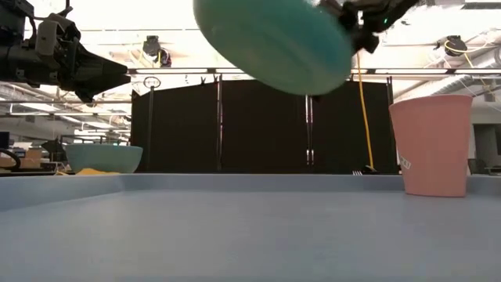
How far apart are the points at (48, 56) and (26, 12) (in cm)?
16.6
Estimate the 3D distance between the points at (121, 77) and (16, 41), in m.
0.163
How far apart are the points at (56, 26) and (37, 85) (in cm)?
13.5
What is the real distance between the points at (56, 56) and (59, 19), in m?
0.082
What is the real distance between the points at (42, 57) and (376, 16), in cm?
53.7
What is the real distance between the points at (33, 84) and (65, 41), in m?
0.099
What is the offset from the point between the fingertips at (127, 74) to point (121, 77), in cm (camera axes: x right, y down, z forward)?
-1.8, 0.2, 1.4
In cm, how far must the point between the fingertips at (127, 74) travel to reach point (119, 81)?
2.6
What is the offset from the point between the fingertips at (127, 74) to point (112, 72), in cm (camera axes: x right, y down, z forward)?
-0.9, 0.5, -3.3
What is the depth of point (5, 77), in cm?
38.2
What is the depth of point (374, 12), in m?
0.481
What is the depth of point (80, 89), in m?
0.449
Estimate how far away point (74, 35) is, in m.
0.434
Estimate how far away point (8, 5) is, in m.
0.382
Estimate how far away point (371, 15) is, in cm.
48.3
